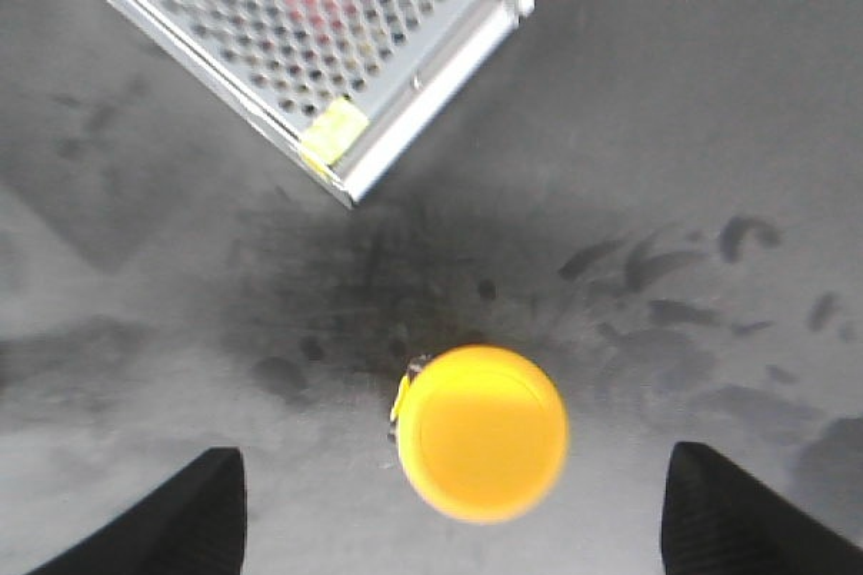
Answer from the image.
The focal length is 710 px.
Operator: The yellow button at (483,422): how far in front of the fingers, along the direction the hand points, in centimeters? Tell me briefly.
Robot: The gripper's remaining advance to be level with the yellow button at (483,422) is 4 cm.
